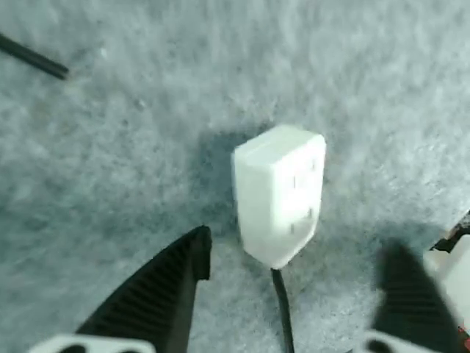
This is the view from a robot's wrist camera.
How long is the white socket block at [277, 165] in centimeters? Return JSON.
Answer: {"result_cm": 5}
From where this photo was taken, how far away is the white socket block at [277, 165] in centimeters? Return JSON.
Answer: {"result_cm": 10}
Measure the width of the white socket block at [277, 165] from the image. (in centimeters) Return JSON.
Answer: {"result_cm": 3}
